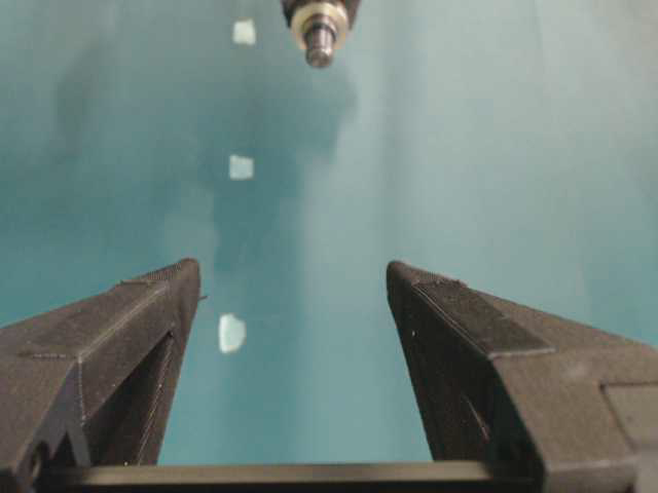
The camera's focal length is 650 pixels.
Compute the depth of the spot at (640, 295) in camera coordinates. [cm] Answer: 35.0 cm.
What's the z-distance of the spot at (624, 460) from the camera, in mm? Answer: 67 mm.
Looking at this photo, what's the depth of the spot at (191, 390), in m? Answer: 0.302 m.
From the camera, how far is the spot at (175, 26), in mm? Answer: 378 mm.
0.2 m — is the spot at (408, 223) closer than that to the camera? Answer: No.
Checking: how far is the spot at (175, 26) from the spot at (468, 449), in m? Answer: 0.331 m.
